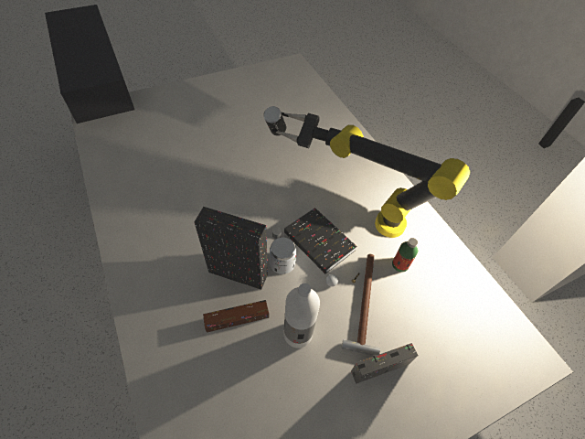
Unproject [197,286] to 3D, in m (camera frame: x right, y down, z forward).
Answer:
(-0.309, 0.219, 1.233)

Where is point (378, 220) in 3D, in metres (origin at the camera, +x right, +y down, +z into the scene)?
(0.315, 0.005, 1.377)

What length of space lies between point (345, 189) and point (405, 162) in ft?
1.195

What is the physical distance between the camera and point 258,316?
1151 millimetres

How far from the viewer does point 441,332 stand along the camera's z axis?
1.176 m

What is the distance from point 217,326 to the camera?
1131 millimetres

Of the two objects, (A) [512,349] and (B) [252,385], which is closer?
(B) [252,385]

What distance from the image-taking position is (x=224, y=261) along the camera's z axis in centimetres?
115.8

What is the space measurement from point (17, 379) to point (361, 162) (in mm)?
1722

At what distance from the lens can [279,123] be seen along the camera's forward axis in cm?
140.2

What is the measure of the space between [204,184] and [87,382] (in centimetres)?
99.0

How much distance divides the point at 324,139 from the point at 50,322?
1.501 metres

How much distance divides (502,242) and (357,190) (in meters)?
1.129

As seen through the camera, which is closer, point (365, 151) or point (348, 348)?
point (348, 348)

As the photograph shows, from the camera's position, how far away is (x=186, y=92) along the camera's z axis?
1827mm

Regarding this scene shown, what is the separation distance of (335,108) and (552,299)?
1463 millimetres

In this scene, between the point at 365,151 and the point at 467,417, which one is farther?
the point at 365,151

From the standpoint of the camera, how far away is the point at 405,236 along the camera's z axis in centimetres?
138.4

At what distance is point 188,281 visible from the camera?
124.3cm

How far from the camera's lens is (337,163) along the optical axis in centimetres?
158.9

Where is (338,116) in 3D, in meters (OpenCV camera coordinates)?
(0.216, -0.481, 1.768)
